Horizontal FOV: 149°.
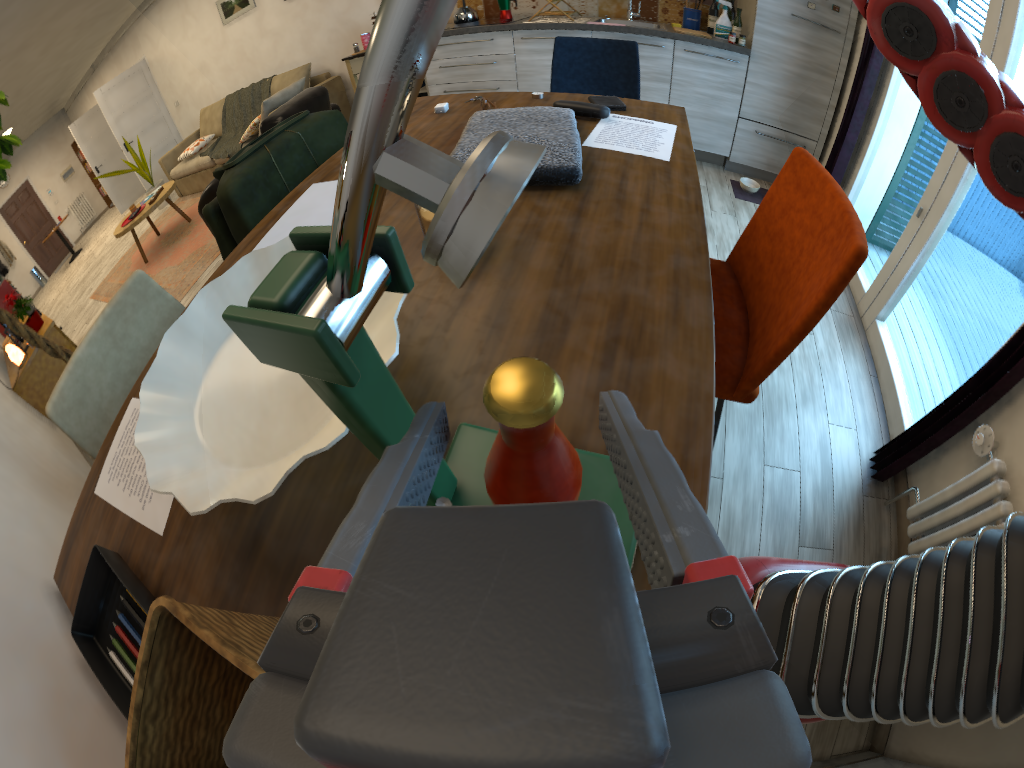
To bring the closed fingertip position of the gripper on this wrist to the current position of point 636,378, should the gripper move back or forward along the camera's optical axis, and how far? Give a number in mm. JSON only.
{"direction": "forward", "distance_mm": 265}

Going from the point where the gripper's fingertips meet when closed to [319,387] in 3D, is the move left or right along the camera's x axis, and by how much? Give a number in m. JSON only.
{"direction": "left", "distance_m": 0.095}

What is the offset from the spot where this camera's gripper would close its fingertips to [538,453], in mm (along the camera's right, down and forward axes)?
(7, 18, 8)

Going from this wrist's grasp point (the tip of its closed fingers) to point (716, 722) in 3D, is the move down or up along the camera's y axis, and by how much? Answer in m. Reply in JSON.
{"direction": "down", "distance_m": 0.029}

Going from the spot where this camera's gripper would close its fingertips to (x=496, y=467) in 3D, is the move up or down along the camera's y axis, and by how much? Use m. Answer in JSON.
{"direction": "down", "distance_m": 0.030}

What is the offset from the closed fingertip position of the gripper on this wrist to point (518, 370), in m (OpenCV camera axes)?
(-0.002, -0.018, -0.016)

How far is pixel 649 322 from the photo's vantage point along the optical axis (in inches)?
18.72

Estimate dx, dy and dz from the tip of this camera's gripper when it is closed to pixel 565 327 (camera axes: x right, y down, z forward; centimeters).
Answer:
(6.1, -8.3, 31.4)

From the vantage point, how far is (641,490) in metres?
0.098

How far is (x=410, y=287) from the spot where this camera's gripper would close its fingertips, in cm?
7.1

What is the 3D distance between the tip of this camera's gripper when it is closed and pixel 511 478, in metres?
0.042

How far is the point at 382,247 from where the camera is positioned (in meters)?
0.136

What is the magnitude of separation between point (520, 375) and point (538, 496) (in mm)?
79

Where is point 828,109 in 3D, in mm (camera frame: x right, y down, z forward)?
(1903, -1650, 1407)

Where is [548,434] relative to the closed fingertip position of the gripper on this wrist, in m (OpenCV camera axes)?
(0.011, 0.009, 0.000)

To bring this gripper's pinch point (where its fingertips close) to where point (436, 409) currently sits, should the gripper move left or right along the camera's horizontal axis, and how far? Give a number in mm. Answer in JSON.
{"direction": "left", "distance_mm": 36}

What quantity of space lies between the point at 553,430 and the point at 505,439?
0.022 meters

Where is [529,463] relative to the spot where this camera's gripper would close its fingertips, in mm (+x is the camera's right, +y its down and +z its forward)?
(3, 24, 12)

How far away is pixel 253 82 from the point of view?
9.037 feet
